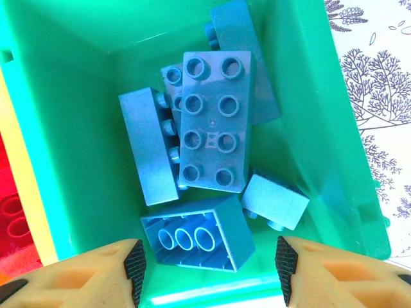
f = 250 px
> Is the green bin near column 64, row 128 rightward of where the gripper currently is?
No
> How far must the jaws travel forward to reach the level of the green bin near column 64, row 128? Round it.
3 cm
